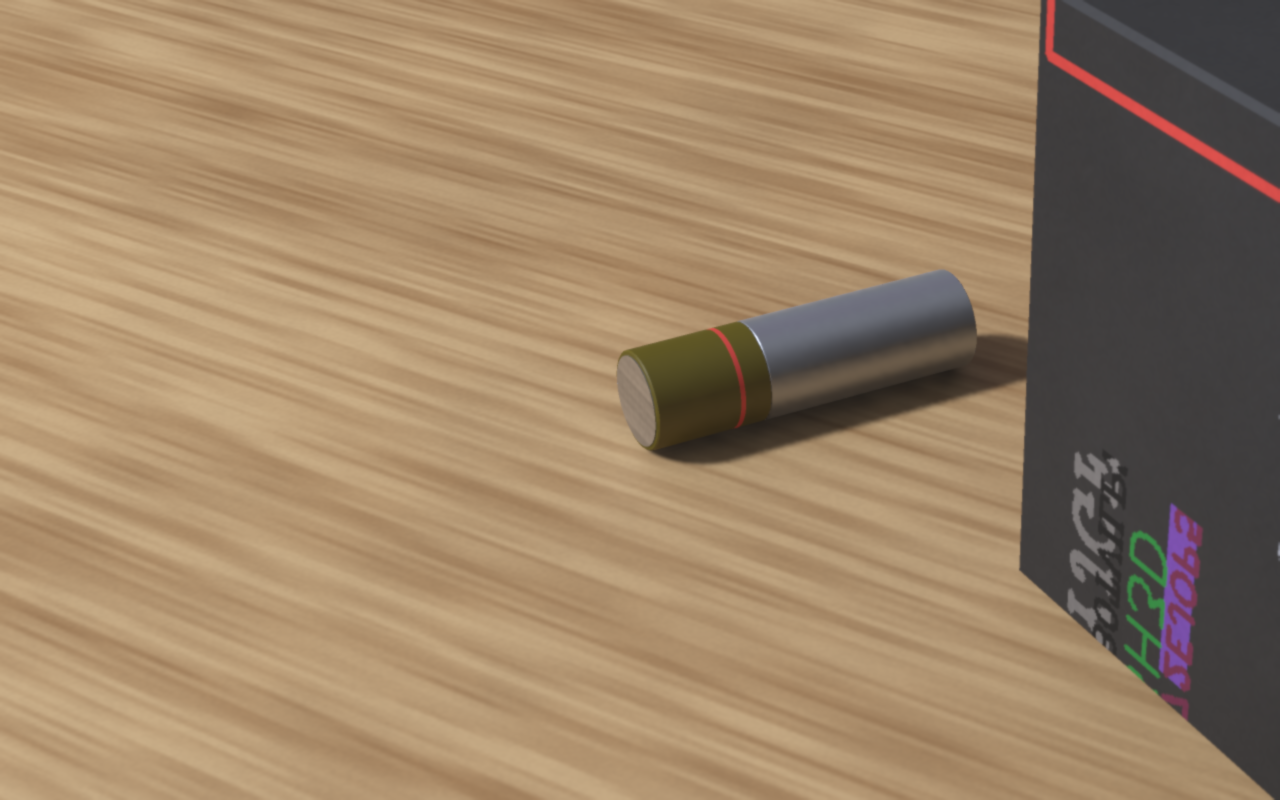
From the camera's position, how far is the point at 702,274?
0.411m

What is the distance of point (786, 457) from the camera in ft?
1.195

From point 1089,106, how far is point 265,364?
14.6 centimetres

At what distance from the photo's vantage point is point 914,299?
0.373 meters

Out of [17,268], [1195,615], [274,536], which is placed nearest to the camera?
[1195,615]

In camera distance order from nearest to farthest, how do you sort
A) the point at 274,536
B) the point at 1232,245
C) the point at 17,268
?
the point at 1232,245
the point at 274,536
the point at 17,268

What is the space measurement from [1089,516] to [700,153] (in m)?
0.149

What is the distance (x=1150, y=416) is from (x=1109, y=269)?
0.056 ft

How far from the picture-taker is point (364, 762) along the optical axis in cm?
31.0

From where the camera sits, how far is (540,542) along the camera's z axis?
13.73 inches

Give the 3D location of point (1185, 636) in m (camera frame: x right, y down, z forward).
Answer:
(0.062, 0.027, 0.305)

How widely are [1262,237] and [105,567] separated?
159mm

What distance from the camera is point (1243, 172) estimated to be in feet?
0.890

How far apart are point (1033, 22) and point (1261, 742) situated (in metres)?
0.223

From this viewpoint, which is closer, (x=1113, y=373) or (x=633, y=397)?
(x=1113, y=373)

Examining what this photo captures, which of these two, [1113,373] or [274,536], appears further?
[274,536]

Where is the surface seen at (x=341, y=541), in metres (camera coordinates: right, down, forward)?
(-0.039, 0.019, 0.351)

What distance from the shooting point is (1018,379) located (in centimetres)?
38.0

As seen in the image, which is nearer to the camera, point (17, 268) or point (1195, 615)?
point (1195, 615)

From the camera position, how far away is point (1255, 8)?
28.8 cm

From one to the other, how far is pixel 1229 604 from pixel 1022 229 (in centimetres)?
13.5

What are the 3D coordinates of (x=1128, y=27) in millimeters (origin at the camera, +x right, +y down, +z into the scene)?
(52, -40, 285)

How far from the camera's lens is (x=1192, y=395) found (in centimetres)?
29.0
